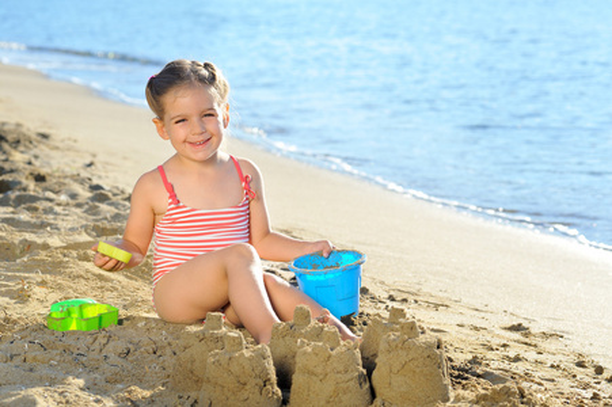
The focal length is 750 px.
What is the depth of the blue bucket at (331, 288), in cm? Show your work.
Edges: (288, 266), (362, 266)
Actual size ≈ 30.9 cm
Size in the image = 362 - 288 = 74 px
Depth = focal length * actual size / size in the image = 750 * 30.9 / 74 = 313.2 cm
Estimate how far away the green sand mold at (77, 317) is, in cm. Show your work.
Edges: (46, 315), (118, 314)
Actual size ≈ 29.4 cm
Size in the image = sqrt((118 - 46)^2 + (315 - 314)^2) = 72 px
Depth = focal length * actual size / size in the image = 750 * 29.4 / 72 = 306.2 cm
